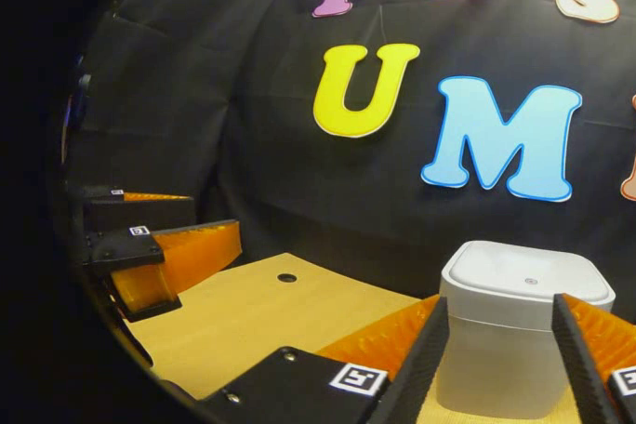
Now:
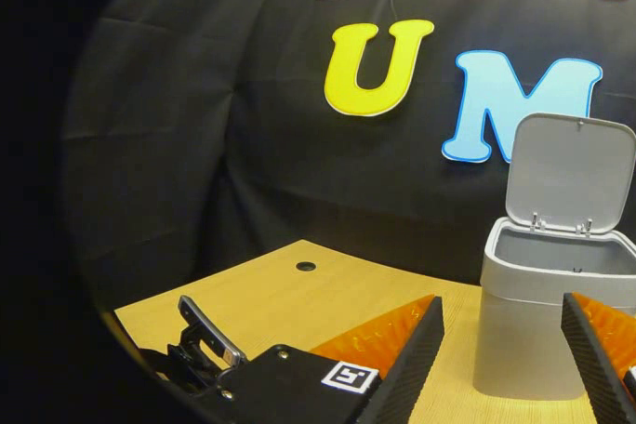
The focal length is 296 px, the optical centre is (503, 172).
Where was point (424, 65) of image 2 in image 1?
[408, 89]
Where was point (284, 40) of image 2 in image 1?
[278, 56]
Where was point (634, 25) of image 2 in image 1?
[617, 51]
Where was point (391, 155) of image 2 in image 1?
[373, 176]
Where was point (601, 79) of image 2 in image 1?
[580, 106]
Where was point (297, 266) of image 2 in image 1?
[278, 277]
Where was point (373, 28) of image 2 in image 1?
[362, 50]
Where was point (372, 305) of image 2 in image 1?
[349, 318]
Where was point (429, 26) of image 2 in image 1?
[415, 50]
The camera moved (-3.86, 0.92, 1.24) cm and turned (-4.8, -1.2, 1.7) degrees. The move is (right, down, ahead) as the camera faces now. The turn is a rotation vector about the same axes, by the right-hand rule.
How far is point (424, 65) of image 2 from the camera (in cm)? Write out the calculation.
In image 1: (408, 89)
Lens distortion: too large to triangulate
Depth by eye ~ 66.3 cm
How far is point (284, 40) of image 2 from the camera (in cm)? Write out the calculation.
In image 1: (278, 56)
Lens distortion: too large to triangulate
Depth by eye ~ 63.5 cm
